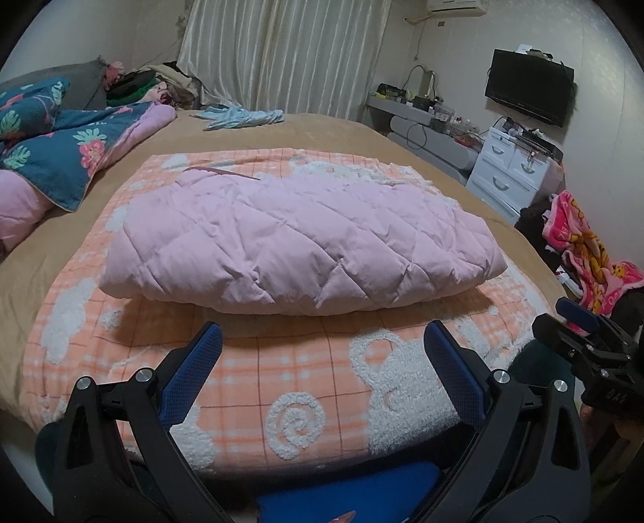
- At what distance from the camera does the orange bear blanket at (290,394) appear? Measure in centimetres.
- about 23.4 centimetres
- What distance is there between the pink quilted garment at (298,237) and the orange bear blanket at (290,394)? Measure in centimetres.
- about 17.1 centimetres
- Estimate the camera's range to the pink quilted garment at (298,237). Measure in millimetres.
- about 265 millimetres
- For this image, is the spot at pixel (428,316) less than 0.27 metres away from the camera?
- no
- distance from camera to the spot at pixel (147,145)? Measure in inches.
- about 30.8 inches
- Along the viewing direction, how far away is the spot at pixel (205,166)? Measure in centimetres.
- about 63.1 centimetres
